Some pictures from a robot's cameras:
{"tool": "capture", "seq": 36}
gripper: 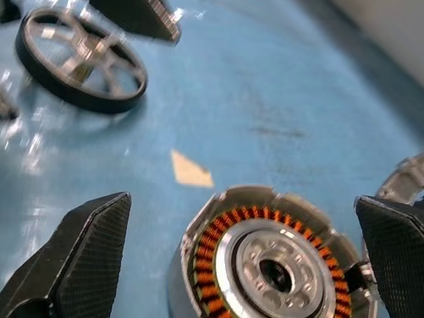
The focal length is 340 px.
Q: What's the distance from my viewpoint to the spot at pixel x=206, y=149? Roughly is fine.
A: 0.23 m
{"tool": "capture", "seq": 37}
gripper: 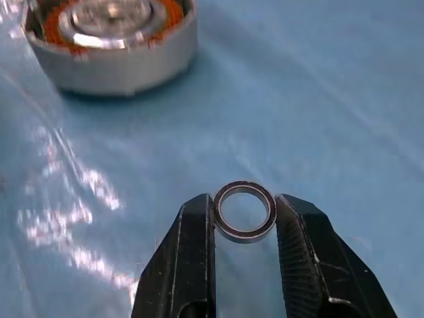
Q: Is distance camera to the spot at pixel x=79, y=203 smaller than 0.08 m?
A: no
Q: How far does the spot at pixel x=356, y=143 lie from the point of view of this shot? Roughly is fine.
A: 0.16 m
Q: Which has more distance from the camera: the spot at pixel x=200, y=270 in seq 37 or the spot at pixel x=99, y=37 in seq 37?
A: the spot at pixel x=99, y=37 in seq 37
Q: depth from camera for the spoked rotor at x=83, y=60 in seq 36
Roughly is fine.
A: 0.21 m
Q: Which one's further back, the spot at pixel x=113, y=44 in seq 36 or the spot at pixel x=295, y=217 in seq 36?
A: the spot at pixel x=113, y=44 in seq 36
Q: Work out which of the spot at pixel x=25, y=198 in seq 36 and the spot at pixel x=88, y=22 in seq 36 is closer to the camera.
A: the spot at pixel x=25, y=198 in seq 36
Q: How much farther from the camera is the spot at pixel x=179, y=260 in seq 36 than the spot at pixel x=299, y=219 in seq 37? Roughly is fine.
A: 0.06 m
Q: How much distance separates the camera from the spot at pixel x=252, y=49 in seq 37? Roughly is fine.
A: 0.21 m
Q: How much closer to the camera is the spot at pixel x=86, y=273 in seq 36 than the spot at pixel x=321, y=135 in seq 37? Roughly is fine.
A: 0.10 m
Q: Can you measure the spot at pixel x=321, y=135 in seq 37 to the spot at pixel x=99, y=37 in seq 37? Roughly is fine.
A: 0.12 m
